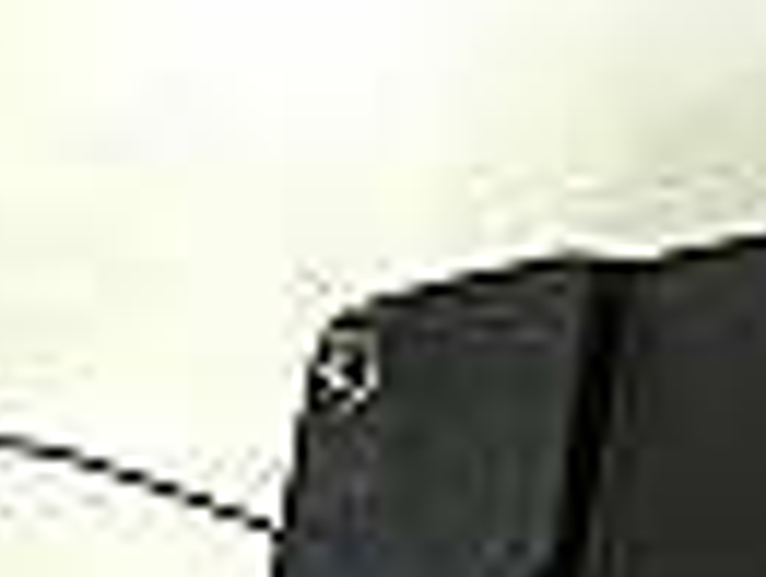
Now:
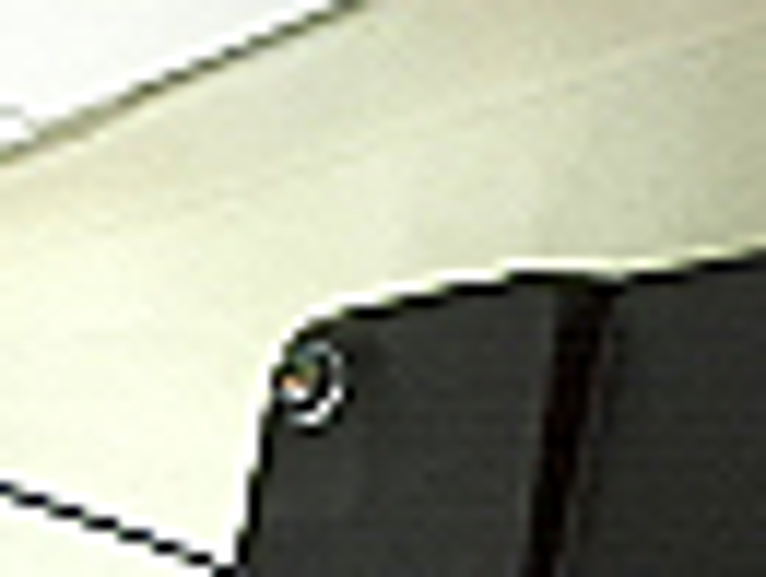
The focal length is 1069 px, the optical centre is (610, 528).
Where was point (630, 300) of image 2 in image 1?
[655, 278]
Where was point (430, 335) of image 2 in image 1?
[461, 320]
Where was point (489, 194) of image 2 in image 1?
[514, 179]
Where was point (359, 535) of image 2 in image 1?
[398, 516]
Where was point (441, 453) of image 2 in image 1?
[475, 434]
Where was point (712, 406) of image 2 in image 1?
[737, 381]
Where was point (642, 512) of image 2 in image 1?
[670, 486]
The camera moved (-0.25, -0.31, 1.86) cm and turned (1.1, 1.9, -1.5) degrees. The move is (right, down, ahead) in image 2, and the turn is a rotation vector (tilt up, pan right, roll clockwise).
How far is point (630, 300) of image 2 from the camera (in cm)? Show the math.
Same point in image 1: (655, 278)
Lens distortion: small
Without the rotation = (655, 278) rotated by (-1.1, -1.9, 1.5) degrees = (626, 301)
Shift in x = 626 - 630 = -4 px, too small to triangulate
Depth by eye ~ 63.3 cm
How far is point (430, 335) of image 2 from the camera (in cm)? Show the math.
Same point in image 1: (461, 320)
Lens distortion: small
Without the rotation = (461, 320) rotated by (-1.1, -1.9, 1.5) degrees = (431, 336)
Shift in x = 431 - 430 = 1 px, too small to triangulate
Depth by eye ~ 64.4 cm
